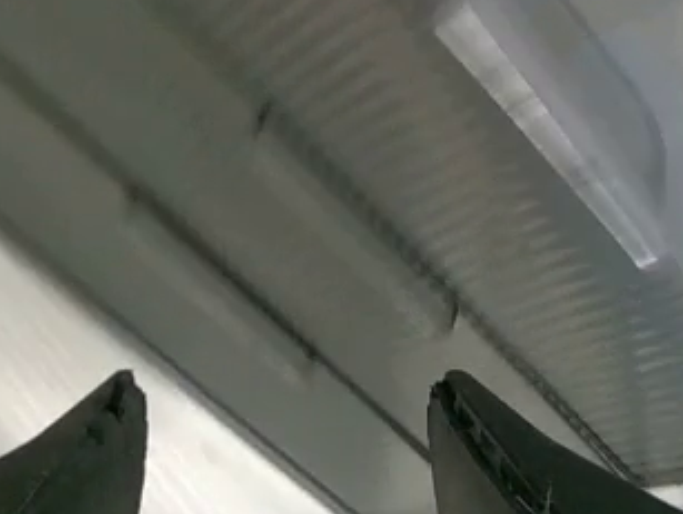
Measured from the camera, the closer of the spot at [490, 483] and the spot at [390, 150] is the spot at [490, 483].
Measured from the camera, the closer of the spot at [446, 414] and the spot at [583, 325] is the spot at [446, 414].
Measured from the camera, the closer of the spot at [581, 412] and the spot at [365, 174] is the spot at [365, 174].
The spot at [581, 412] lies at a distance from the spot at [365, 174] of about 97 millimetres.
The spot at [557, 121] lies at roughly 177 millimetres from the camera.
